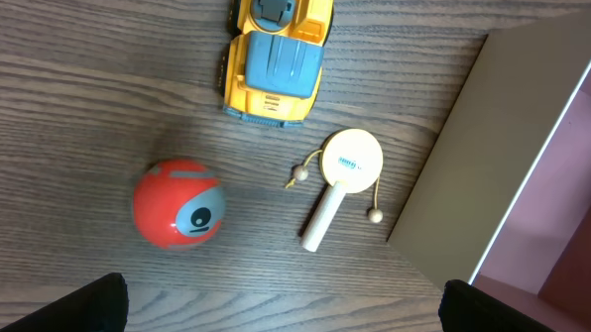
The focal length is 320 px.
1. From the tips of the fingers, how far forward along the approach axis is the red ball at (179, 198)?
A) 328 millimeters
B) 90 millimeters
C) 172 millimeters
B)
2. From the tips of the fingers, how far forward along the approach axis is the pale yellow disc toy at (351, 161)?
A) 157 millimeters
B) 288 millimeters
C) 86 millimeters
A)
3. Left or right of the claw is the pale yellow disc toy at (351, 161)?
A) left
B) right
B)
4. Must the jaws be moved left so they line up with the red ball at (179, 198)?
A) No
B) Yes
B)
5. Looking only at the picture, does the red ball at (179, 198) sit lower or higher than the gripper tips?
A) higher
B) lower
A)
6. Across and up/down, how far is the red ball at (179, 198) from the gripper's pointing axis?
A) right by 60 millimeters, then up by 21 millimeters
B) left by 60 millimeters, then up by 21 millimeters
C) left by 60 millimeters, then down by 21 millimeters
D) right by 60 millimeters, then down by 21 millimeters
C)
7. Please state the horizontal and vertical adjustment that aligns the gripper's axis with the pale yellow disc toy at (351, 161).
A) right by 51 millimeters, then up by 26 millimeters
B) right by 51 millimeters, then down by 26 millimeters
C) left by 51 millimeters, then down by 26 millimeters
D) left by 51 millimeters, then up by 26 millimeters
B)
